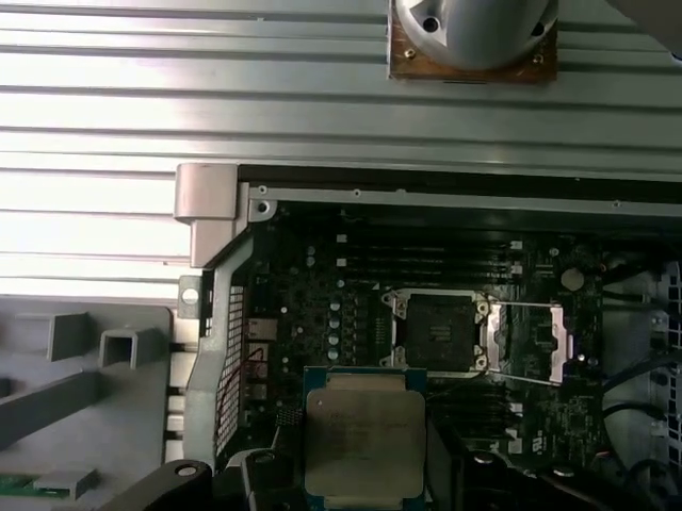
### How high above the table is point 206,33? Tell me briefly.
Its height is 0.0 centimetres.

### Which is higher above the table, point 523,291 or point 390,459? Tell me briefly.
It's point 390,459.

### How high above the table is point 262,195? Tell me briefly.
Its height is 16.7 centimetres.

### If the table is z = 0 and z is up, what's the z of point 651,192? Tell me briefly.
It's 17.0 centimetres up.

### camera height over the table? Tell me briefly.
It's 38.8 centimetres up.

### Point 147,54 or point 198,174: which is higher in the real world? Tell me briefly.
It's point 198,174.

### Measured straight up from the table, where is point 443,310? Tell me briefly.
It's 2.0 centimetres up.

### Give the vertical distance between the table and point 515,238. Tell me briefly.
Its height is 2.7 centimetres.

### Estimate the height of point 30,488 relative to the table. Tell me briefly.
Its height is 2.1 centimetres.

